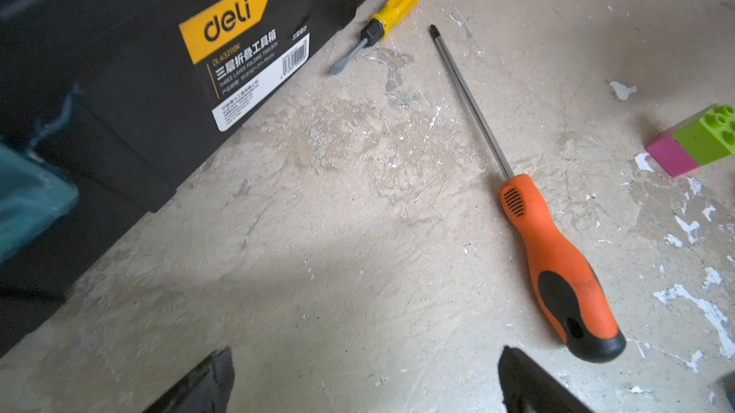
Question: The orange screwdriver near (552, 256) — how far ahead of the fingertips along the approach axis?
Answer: 7.4 cm

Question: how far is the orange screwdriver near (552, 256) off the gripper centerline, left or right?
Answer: right 10.9 cm

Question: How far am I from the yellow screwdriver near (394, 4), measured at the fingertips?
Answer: 24.8 cm

